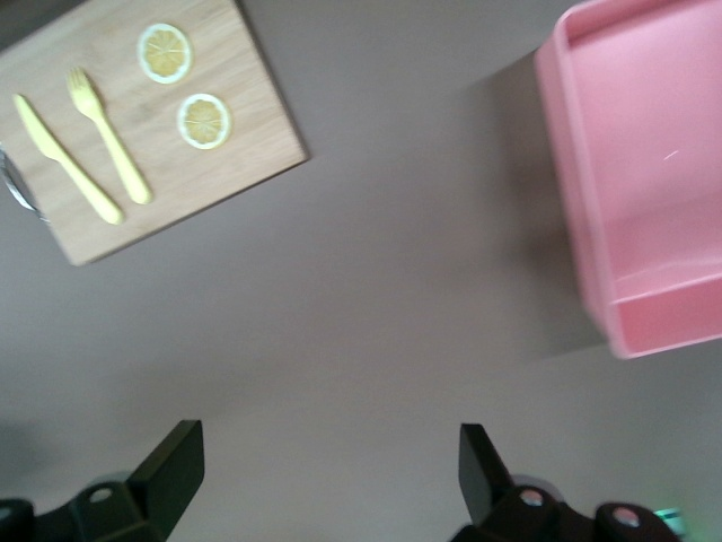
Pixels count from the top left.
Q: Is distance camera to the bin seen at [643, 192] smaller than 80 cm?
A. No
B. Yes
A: B
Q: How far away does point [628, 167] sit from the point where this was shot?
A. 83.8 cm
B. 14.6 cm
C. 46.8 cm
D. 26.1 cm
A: C
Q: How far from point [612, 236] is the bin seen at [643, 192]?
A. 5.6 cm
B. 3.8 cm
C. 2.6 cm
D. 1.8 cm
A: A
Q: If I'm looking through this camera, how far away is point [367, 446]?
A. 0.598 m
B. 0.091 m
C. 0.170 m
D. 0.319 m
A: A
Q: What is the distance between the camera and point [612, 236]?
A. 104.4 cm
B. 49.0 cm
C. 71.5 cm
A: B
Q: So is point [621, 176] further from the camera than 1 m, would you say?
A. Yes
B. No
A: B
